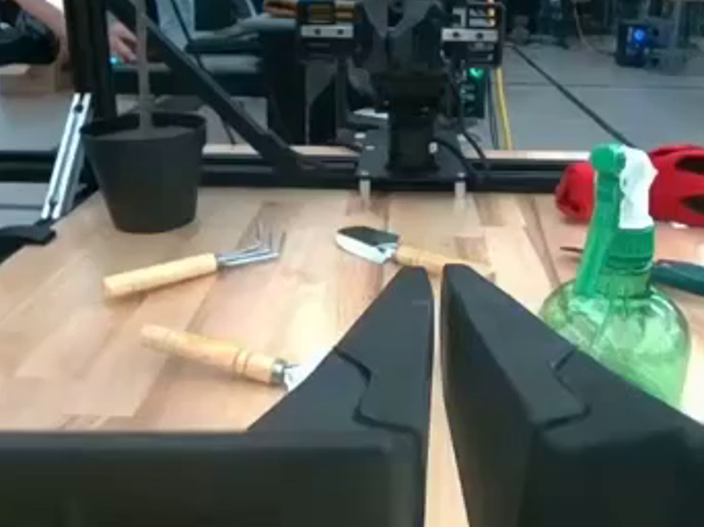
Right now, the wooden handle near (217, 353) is 340 millimetres from the gripper tips.
